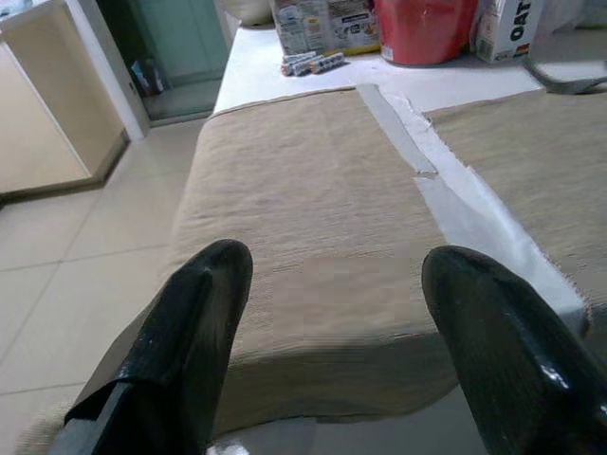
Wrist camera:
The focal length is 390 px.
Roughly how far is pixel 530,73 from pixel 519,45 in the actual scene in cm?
4.6
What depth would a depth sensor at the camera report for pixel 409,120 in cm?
35.3
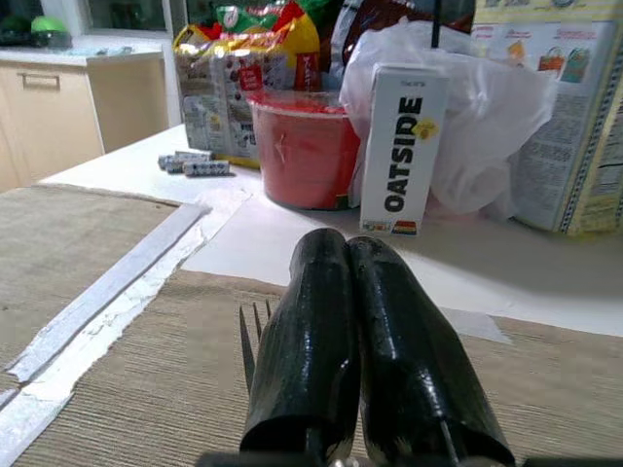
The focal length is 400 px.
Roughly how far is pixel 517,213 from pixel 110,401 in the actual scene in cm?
30.2
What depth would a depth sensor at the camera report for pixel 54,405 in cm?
15.3
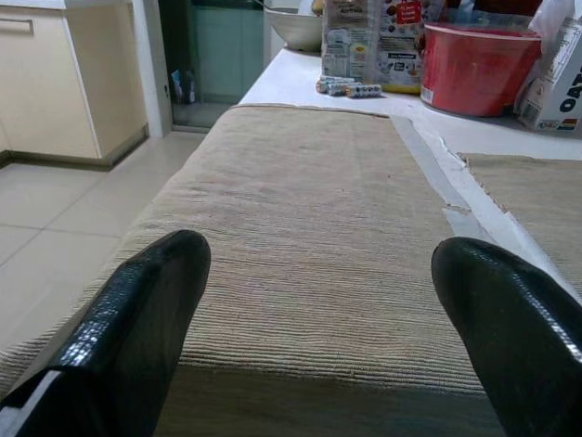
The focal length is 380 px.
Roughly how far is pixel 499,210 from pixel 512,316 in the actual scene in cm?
19.4
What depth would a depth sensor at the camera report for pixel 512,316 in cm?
7.1
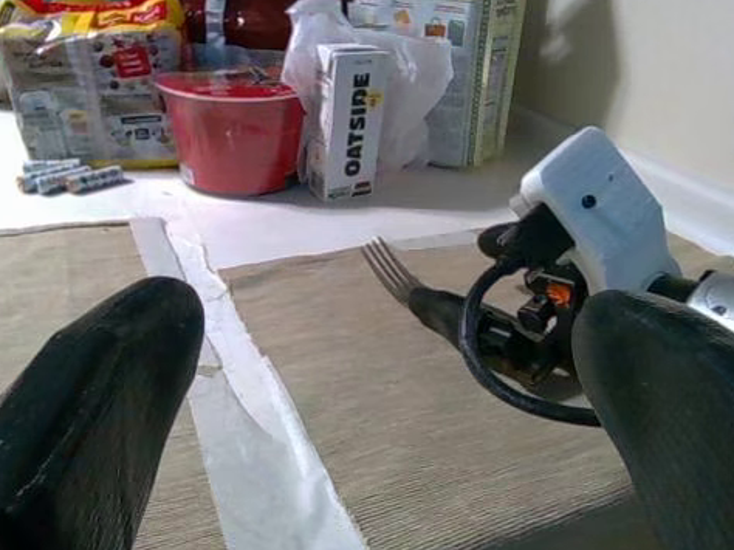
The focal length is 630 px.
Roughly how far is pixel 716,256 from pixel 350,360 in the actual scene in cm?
28.8
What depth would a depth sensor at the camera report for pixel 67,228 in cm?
42.6
